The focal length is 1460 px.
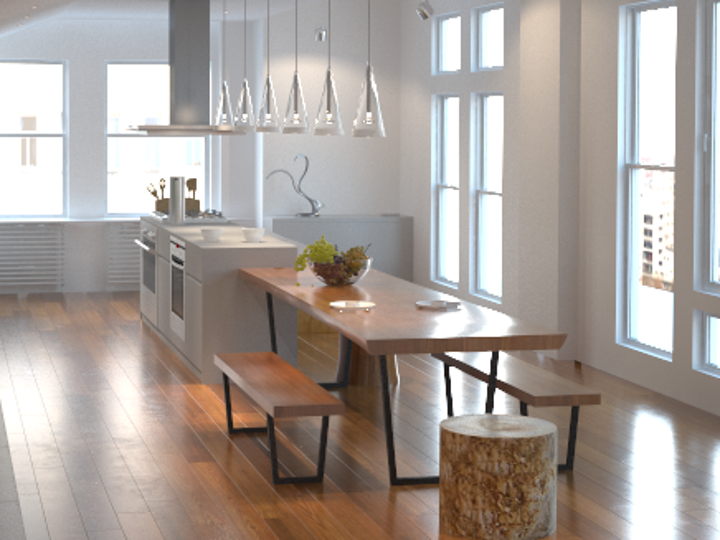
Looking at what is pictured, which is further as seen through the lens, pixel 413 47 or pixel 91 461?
pixel 413 47

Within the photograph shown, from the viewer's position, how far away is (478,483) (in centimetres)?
576

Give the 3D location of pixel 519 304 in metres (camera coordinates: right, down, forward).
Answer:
(1.13, 0.24, 10.64)

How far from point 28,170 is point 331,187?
2805mm

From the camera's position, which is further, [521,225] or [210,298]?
[521,225]

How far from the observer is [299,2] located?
445 inches

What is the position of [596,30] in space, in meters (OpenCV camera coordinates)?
(1.54, -1.56, 9.55)

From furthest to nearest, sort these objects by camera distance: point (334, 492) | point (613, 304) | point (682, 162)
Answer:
1. point (613, 304)
2. point (682, 162)
3. point (334, 492)

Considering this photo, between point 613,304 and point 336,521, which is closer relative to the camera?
point 336,521

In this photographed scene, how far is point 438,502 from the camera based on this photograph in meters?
6.31

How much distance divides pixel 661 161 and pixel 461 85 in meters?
3.27

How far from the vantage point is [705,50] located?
328 inches

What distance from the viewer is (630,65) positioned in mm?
9282

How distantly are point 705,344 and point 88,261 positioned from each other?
674cm

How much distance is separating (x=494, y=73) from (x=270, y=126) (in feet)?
10.0

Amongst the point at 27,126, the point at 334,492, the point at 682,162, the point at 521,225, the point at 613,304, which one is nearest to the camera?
the point at 334,492

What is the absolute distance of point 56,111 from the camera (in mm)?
13425

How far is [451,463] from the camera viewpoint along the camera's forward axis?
5832 millimetres

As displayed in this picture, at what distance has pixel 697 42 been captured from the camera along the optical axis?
8.33 metres

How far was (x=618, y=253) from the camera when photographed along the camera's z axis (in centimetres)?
939

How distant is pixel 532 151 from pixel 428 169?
265cm

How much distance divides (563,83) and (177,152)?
4971 mm

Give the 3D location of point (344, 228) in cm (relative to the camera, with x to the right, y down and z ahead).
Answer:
(-14, -37, 1316)
